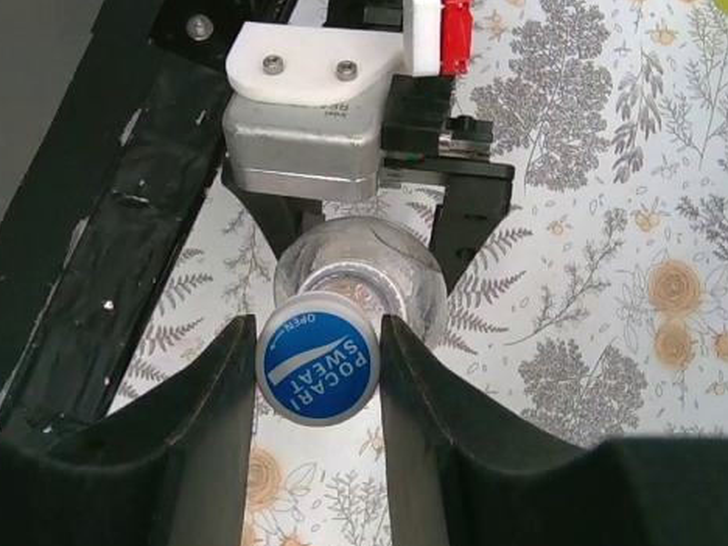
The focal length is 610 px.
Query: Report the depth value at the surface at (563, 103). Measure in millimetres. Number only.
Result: 458
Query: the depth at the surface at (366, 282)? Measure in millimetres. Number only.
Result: 168
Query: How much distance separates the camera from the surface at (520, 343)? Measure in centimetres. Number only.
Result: 43.7
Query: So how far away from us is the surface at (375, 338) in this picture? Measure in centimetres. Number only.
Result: 13.6
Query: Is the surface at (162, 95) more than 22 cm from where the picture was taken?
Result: Yes.
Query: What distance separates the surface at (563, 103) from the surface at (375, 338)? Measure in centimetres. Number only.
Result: 38.0
